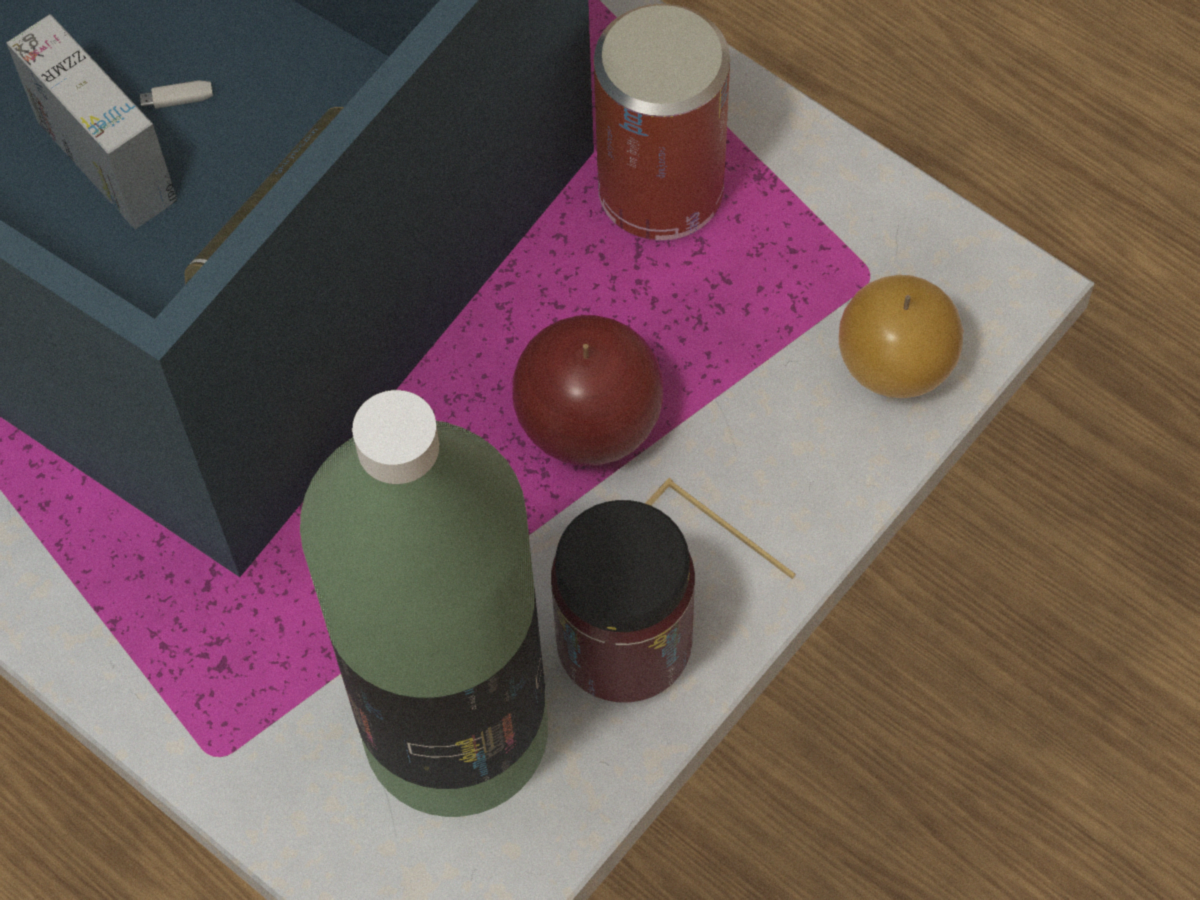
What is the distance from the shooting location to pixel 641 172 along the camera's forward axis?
1214 mm

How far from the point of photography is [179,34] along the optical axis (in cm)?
133.5

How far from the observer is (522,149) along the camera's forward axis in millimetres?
1210

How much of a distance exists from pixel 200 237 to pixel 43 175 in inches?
3.74

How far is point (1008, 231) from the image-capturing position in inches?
50.11

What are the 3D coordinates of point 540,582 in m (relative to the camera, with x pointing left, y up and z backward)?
(0.029, -0.064, -1.188)

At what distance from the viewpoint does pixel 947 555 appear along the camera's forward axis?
2.12 m

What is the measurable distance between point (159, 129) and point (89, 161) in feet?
0.19

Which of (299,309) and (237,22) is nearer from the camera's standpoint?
(299,309)

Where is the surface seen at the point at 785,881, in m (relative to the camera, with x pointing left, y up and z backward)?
(-0.151, -0.352, -1.992)

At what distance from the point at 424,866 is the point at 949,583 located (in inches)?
41.64

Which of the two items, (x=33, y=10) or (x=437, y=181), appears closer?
(x=437, y=181)

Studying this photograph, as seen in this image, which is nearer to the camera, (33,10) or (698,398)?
(698,398)

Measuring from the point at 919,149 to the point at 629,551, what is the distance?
4.263ft

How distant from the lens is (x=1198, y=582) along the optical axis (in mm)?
2104

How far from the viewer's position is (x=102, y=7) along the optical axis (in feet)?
4.41

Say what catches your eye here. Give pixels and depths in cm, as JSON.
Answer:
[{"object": "jar", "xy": [623, 601], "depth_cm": 107.5}, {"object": "box", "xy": [93, 121], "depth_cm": 122.2}]

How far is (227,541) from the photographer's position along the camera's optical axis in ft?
3.79
